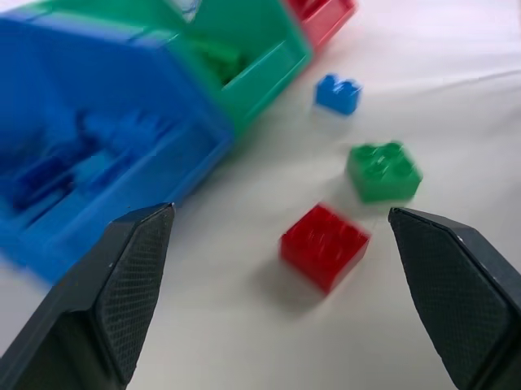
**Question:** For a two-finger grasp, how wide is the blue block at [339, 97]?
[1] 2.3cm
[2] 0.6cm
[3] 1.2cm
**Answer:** [1]

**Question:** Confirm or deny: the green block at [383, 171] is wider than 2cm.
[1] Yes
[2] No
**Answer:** [1]

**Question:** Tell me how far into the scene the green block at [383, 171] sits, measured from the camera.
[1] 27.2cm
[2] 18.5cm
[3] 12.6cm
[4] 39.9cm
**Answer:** [2]

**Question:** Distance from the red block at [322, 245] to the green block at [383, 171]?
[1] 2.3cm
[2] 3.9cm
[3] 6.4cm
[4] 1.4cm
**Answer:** [3]

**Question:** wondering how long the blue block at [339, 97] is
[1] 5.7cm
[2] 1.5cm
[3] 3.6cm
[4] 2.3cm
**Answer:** [3]

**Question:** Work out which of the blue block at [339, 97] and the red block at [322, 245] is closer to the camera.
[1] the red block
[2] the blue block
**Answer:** [1]

